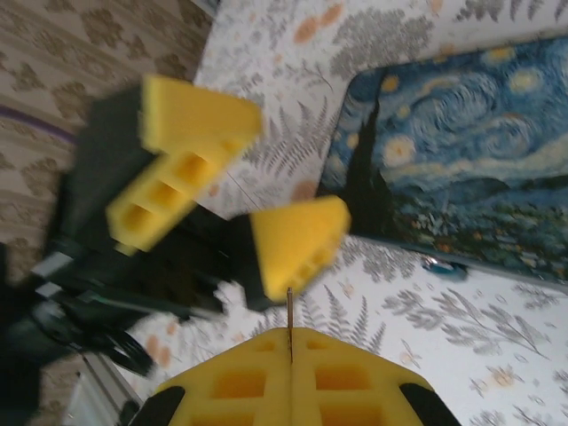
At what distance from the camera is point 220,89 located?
22.66 inches

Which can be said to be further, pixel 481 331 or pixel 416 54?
pixel 416 54

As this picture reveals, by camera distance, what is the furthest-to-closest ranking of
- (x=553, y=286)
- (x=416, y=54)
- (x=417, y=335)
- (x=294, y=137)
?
(x=294, y=137)
(x=416, y=54)
(x=417, y=335)
(x=553, y=286)

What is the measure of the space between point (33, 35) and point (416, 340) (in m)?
0.694

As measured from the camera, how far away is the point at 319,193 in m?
0.265

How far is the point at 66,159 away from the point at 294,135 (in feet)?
1.430

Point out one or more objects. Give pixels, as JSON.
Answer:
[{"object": "padlock", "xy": [444, 266]}, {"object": "key", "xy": [289, 306]}]

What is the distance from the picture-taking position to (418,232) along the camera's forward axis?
20.5 centimetres

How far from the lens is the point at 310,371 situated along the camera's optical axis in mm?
69

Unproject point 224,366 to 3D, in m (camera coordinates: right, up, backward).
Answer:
(-0.013, -0.032, -0.072)

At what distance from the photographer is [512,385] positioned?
21.5 cm

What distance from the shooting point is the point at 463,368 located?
0.235 meters

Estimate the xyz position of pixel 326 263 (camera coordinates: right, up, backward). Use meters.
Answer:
(0.022, -0.028, -0.194)

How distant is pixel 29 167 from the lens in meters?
0.567

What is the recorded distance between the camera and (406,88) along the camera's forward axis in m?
0.237

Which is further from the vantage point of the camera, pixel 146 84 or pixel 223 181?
pixel 223 181

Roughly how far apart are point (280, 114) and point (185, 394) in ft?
1.366

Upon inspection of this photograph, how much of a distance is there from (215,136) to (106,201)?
37 mm
